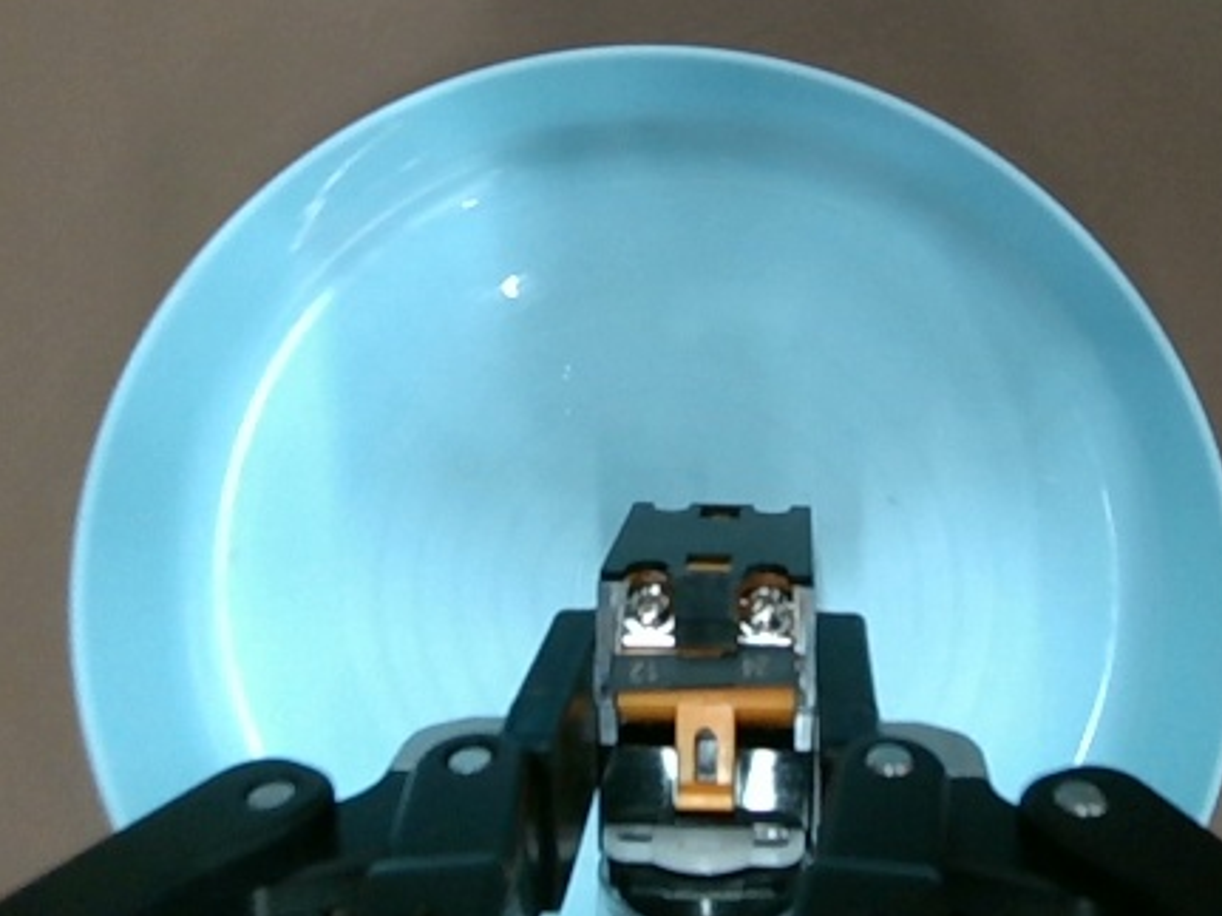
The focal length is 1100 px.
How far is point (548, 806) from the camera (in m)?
0.12
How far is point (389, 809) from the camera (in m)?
0.12
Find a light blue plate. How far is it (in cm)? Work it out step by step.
Pixel: (568, 287)
Edges: (99, 436), (1205, 430)
Size in pixels = sqrt((1205 - 99)^2 + (436 - 430)^2) = 1106 px
Actual size: about 17.6 cm
Distance from the camera = focal length * actual size / size in pixels = 1100 * 17.6 / 1106 = 17.5 cm
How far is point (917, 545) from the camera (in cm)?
18.9
